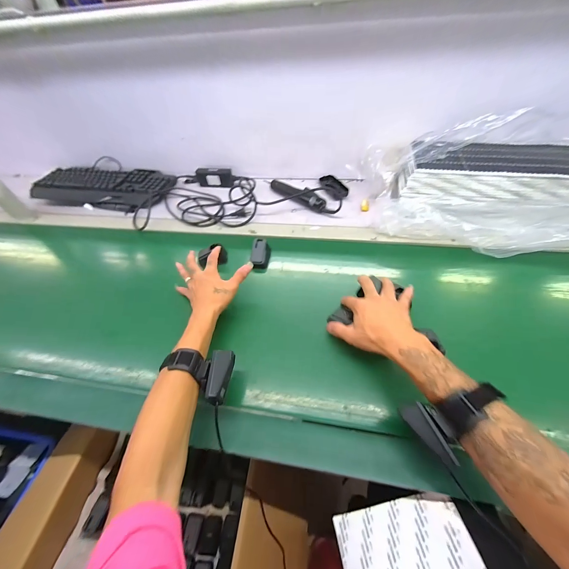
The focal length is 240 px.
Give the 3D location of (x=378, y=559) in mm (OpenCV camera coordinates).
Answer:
(121, 357, 312)

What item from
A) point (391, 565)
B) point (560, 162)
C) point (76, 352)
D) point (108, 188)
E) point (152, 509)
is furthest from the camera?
point (76, 352)

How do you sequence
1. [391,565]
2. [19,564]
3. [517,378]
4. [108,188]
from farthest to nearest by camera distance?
[517,378]
[108,188]
[19,564]
[391,565]

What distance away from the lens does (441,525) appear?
300 millimetres

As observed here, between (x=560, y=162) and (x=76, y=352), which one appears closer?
(x=560, y=162)

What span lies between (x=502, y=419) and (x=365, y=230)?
453mm

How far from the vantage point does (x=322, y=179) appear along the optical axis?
0.74 m

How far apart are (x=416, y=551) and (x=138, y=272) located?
182.3 cm

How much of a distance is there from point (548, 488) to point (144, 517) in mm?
350

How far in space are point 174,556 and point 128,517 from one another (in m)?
0.05

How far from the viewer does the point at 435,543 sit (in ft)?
0.96

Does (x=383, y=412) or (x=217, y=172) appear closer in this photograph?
(x=383, y=412)

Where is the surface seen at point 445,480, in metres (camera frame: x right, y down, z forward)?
(0.199, 0.242, 0.296)

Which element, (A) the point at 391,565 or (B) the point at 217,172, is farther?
(B) the point at 217,172

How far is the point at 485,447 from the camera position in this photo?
245mm

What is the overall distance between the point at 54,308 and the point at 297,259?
1539 millimetres

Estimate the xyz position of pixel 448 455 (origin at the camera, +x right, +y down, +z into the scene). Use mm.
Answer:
(184, 192, 270)

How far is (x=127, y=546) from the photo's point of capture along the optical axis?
7.49 inches

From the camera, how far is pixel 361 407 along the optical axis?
1.193 ft

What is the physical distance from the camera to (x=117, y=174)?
794 millimetres

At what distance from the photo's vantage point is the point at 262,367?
654mm

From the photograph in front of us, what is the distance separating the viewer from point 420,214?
1.714 feet

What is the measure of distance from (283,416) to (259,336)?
28.9 cm
